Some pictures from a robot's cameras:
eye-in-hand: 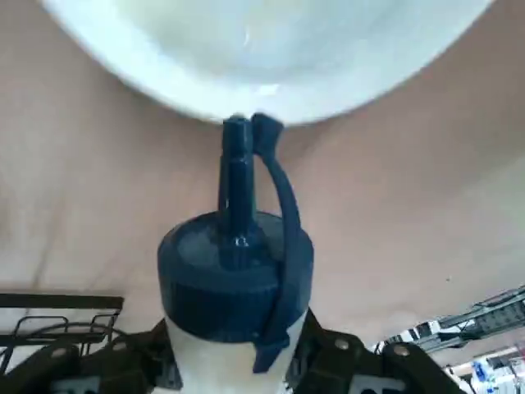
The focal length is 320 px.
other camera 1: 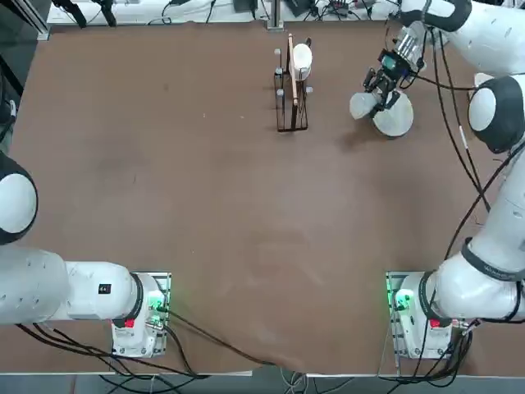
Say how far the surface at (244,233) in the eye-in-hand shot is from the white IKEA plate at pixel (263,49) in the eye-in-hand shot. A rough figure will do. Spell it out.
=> Four inches
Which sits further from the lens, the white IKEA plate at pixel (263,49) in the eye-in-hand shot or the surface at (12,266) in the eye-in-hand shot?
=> The surface at (12,266) in the eye-in-hand shot
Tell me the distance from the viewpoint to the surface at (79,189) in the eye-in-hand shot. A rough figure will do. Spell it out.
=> Eight inches
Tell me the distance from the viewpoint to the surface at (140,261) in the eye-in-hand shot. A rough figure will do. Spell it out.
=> Twelve inches
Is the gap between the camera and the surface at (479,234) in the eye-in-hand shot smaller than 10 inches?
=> No
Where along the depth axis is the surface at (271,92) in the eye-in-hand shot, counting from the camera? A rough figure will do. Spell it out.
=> Six inches
